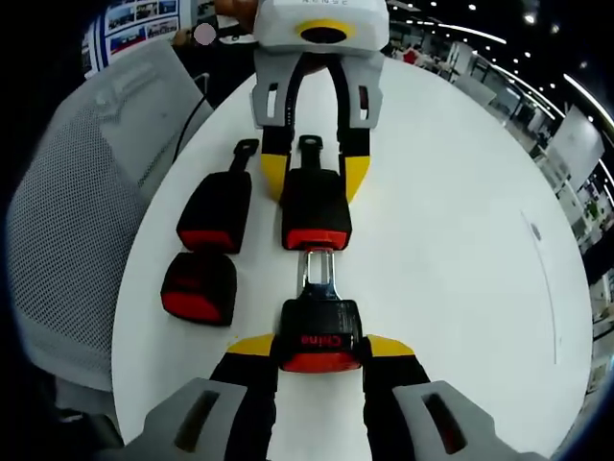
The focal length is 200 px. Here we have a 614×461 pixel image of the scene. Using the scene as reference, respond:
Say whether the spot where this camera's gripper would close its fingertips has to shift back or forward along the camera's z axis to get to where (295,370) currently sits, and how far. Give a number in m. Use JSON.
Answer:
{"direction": "back", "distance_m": 0.023}

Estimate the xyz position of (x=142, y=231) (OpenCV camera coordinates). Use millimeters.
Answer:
(-181, -8, 162)

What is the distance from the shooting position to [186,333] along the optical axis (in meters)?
0.12

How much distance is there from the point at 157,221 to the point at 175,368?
14.5 centimetres

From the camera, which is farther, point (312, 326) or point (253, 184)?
point (253, 184)

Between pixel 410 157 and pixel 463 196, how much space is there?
0.322ft

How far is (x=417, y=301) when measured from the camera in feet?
0.50

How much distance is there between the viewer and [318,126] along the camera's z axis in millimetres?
272

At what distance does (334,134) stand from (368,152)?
130 mm

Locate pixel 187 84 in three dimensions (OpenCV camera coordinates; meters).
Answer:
(-0.215, -0.268, 0.226)

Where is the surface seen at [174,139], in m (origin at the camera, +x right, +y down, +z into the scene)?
(-0.215, -0.155, 0.237)

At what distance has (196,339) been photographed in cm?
12.3

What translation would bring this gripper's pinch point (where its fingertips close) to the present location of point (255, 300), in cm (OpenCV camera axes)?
(-4.6, -1.6, 1.9)

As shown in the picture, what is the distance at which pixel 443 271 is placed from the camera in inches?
6.63

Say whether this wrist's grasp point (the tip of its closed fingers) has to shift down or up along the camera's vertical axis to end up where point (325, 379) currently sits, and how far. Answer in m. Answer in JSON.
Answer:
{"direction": "down", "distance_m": 0.037}

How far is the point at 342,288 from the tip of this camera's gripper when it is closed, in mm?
42

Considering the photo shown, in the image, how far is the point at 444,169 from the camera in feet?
0.84

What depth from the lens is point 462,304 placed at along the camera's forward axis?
0.15 metres

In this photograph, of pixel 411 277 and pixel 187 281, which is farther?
pixel 411 277

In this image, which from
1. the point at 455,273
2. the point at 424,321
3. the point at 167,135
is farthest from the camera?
the point at 167,135

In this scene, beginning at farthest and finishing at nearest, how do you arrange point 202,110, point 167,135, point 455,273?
1. point 202,110
2. point 167,135
3. point 455,273

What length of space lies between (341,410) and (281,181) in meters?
0.19

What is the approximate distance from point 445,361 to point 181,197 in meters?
0.30

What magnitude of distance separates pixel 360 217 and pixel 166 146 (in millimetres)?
293

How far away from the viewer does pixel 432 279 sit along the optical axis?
6.41 inches

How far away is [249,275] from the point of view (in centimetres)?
15.4
